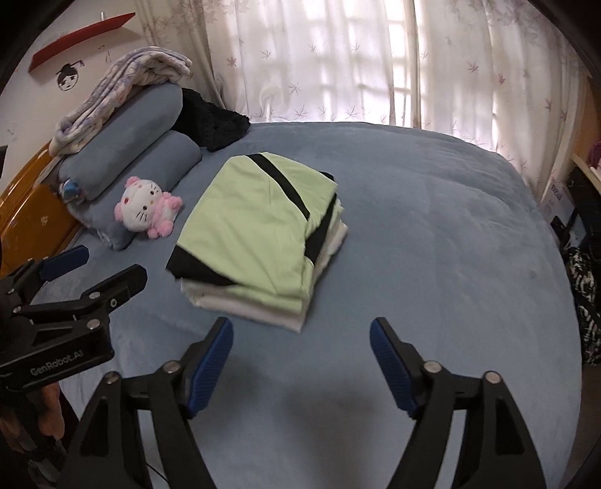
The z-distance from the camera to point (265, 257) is 14 inches.
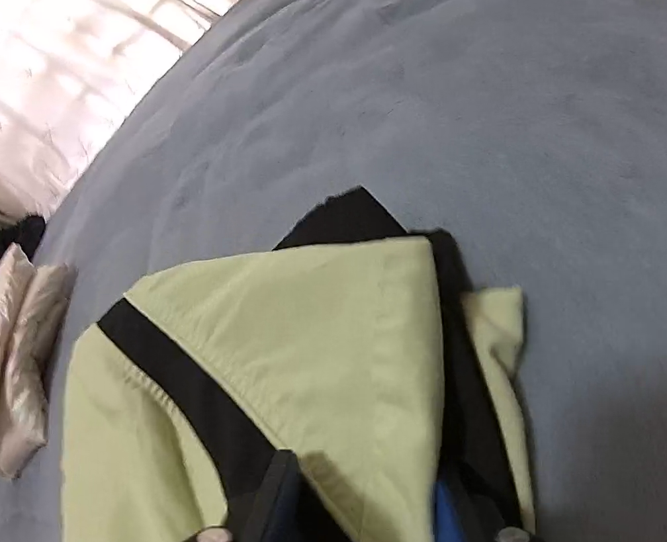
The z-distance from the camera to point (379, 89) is 10 inches.
